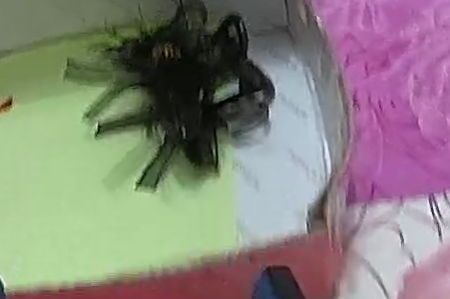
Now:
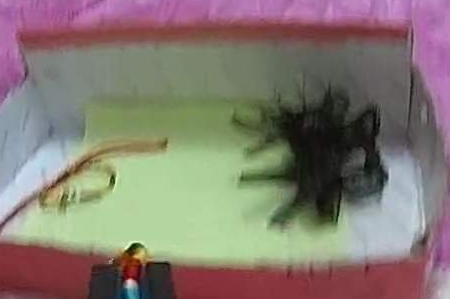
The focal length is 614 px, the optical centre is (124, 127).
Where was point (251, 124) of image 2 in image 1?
[94, 67]
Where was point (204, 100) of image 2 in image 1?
[40, 43]
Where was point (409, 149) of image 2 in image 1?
[294, 52]
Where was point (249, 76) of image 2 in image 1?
[84, 3]
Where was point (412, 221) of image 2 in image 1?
[312, 150]
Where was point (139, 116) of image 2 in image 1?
out of view
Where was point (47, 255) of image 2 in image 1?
out of view
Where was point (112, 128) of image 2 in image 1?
out of view
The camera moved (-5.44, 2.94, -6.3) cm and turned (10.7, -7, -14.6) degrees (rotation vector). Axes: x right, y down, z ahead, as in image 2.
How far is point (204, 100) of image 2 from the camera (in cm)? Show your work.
Same point in image 1: (40, 43)
Lens distortion: small
Without the rotation = (40, 43) rotated by (-10.7, 7, 14.6) degrees = (124, 149)
Disparity in x = 124 − 204 = -80 px
Pixels from centre = 124 − 124 = 0 px
Depth = (focal length × move right − pixels from centre × move ahead) ÷ disparity = (614 × (-5.44) − 0 × (-6.3)) ÷ (-80) = (-3340.16 − 0) ÷ (-80) = -3340.16 ÷ (-80) = 41.8 cm
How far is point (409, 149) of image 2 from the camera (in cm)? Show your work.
Same point in image 1: (294, 52)
Lens distortion: too large to triangulate
Estimated depth ≈ 35.7 cm
